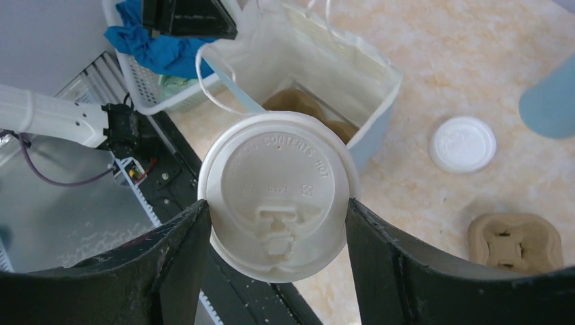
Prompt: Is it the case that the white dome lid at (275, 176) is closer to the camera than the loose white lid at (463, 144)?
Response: Yes.

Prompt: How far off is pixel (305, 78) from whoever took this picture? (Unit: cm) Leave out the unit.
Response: 49.8

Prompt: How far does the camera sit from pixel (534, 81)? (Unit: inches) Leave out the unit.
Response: 20.2

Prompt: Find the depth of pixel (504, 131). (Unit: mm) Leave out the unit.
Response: 508

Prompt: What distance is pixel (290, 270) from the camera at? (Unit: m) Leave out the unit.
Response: 0.153

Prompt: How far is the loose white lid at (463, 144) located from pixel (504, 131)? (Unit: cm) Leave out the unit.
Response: 9.7

